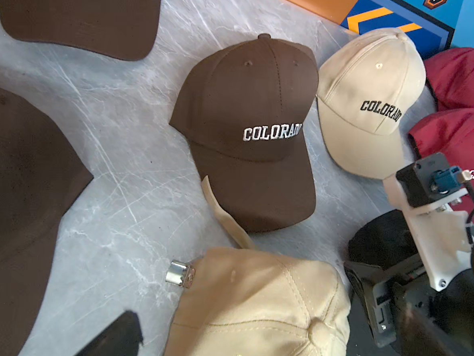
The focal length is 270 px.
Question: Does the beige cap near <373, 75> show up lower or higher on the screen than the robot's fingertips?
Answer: Higher.

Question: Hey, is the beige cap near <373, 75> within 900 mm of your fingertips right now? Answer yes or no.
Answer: Yes.

